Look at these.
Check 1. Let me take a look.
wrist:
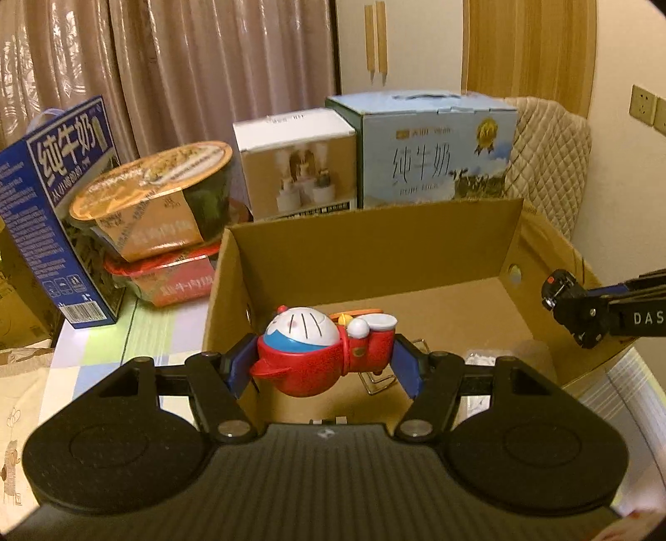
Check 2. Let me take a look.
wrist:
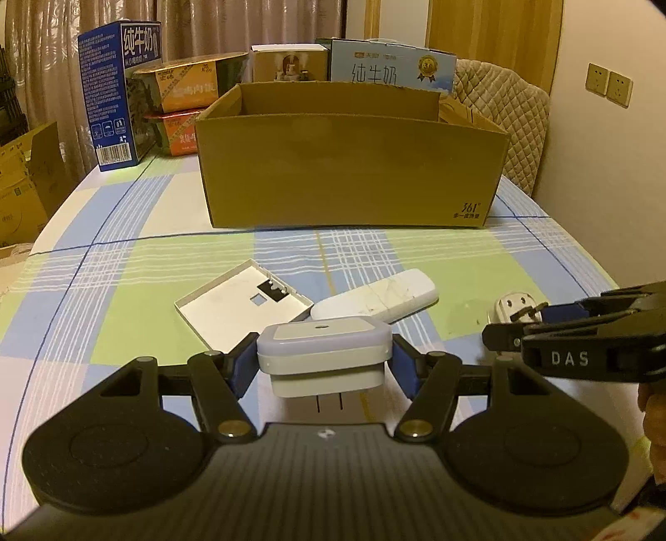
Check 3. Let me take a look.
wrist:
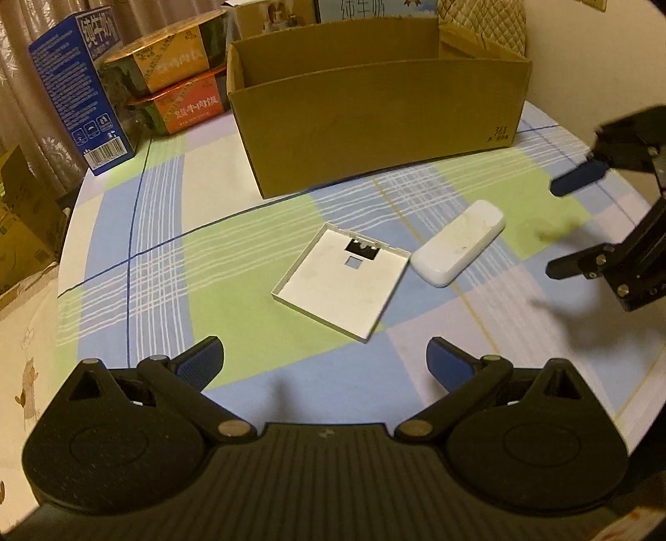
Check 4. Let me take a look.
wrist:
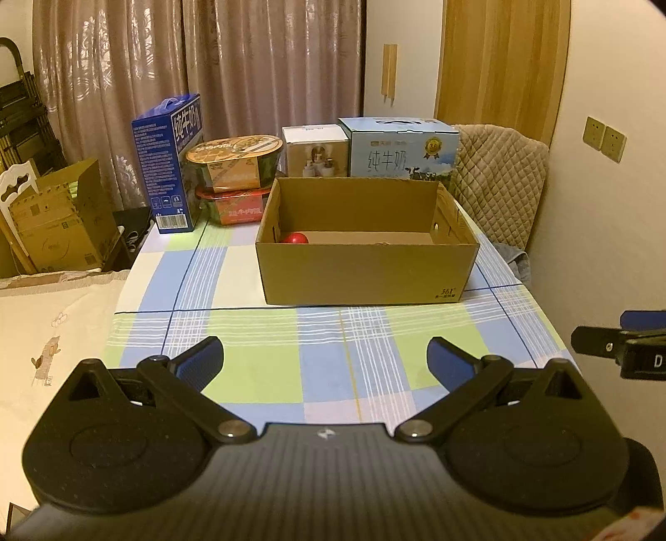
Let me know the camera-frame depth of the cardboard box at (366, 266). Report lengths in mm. 452
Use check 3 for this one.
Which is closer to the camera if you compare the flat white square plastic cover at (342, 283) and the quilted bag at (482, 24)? flat white square plastic cover
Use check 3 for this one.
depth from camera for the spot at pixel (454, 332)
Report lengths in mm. 220
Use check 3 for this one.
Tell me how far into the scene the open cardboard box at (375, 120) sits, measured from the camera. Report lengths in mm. 277
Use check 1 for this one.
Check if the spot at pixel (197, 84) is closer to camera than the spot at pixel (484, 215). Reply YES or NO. NO.
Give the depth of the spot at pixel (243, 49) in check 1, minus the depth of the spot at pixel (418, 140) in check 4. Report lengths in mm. 331
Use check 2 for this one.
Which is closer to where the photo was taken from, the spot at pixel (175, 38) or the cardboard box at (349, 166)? cardboard box at (349, 166)
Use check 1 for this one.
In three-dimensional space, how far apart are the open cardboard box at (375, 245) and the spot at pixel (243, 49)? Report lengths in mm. 1115
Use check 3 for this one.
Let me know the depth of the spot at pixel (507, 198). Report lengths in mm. 297
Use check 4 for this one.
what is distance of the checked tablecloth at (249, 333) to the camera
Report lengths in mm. 469
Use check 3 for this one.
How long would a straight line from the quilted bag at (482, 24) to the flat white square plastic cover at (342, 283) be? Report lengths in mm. 848
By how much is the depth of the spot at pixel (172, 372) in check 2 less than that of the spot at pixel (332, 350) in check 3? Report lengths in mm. 137
